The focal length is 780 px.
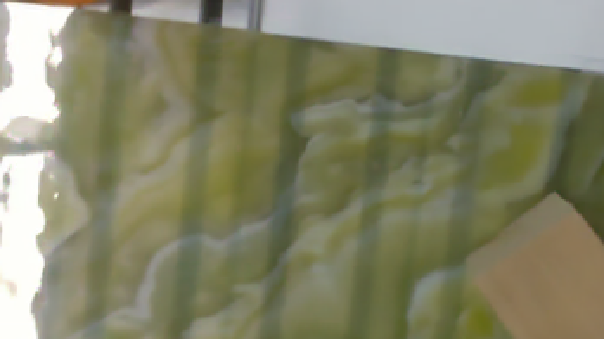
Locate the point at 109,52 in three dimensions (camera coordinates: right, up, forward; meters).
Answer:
(-0.084, 0.051, 0.358)

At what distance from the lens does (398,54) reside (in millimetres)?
339

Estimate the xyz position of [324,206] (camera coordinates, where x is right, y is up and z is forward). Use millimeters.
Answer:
(10, -17, 350)

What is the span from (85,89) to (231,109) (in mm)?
65

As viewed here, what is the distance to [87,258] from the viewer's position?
1.205 ft

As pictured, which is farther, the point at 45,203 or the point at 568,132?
the point at 45,203

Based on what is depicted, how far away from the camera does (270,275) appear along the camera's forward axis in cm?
35.6

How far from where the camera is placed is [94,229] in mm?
366

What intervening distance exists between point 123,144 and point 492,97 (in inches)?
6.49

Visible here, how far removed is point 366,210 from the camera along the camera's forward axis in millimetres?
347

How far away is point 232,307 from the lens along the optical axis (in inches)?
14.16

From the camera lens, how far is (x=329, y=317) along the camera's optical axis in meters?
0.35

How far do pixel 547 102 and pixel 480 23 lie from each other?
0.05 m

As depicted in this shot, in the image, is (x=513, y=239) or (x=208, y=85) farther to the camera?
(x=208, y=85)

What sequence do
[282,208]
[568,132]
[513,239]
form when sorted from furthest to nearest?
[282,208] > [568,132] > [513,239]

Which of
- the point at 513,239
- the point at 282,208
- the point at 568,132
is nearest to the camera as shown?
the point at 513,239

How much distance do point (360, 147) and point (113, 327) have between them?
0.14 metres

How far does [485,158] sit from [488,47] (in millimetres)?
48

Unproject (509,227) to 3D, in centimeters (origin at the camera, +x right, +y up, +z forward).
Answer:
(9.0, -2.5, 33.3)

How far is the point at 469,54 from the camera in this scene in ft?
1.10

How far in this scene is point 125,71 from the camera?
0.36 m

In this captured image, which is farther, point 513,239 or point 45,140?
point 45,140
